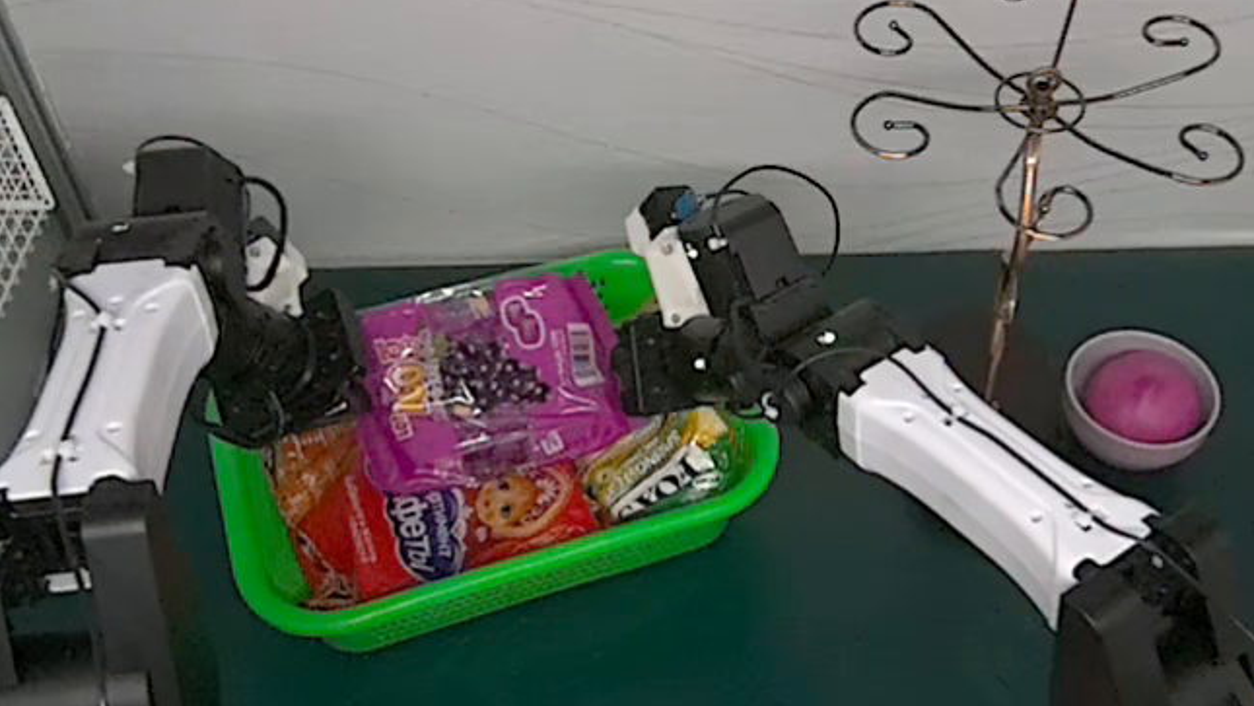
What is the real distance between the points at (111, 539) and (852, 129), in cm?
48.0
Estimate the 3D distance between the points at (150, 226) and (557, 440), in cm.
34.8
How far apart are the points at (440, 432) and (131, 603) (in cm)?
40.8
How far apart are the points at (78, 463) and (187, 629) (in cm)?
8.3
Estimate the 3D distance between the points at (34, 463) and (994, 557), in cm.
45.3
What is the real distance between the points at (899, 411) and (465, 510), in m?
0.390
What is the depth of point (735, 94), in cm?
114.5
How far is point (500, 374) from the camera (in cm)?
100.1
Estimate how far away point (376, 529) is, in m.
0.998
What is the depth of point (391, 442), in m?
0.979
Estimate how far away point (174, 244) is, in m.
0.734
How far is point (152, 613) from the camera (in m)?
0.576
